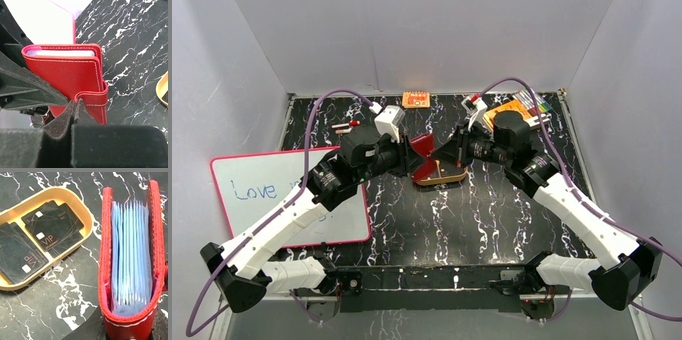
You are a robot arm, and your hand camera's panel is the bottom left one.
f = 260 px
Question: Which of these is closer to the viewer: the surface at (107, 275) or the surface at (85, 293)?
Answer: the surface at (107, 275)

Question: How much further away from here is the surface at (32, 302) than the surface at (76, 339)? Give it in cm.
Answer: 33.4 centimeters

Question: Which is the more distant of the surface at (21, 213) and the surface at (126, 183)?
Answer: the surface at (126, 183)

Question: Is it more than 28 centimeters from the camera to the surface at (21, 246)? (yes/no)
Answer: yes

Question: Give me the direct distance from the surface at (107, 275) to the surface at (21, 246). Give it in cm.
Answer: 35.0 centimeters

